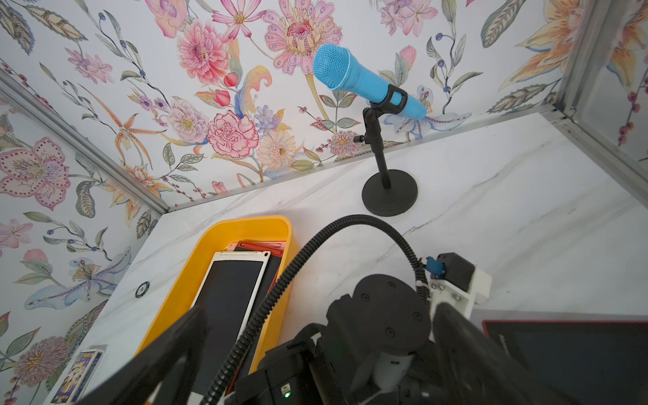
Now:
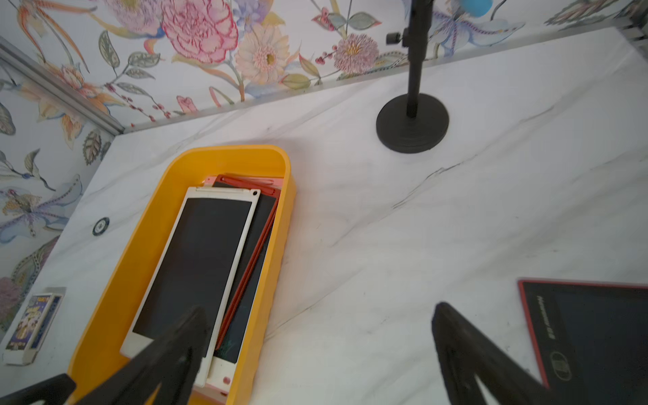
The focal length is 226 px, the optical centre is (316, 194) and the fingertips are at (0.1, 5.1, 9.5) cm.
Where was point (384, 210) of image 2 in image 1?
[369, 263]
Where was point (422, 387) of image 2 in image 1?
out of view
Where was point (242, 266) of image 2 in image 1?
[252, 315]
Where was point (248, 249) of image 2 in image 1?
[258, 301]
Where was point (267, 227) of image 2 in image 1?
[274, 281]
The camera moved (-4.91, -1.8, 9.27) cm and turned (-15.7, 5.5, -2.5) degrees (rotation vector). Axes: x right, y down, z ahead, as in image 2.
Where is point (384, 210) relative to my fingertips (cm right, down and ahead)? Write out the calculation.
Same point in image 1: (369, 263)
Lens distortion: small
Without the rotation = (369, 263) rotated by (15.7, -5.5, 2.5) degrees = (343, 200)
Disparity in x = 343 − 384 = -41 px
Pixels from centre = 343 − 316 = 27 px
Depth = (focal length × move right − pixels from centre × move ahead) / disparity = (226 × (-4.91) − 27 × 9.27) / (-41) = (-1109.66 − 250.29) / (-41) = -1359.95 / (-41) = 33.2 cm
Right of the camera ≈ 10.0 cm
Down from the camera ≈ 2.1 cm
Offset = (right, down, depth) − fingertips = (10.0, 2.1, 33.2) − (0.1, 5.1, 9.5) = (9.9, -3.0, 23.7) cm
Between the fingers? no
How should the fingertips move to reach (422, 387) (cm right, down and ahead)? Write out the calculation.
Same point in image 1: out of view, so can't triangulate
Estimated depth ≈ 24.1 cm
Right of the camera ≈ 11.3 cm
Down from the camera ≈ 19.2 cm
Offset = (right, down, depth) − fingertips = (11.3, 19.2, 24.1) − (0.1, 5.1, 9.5) = (11.2, 14.1, 14.6) cm
Between the fingers? no
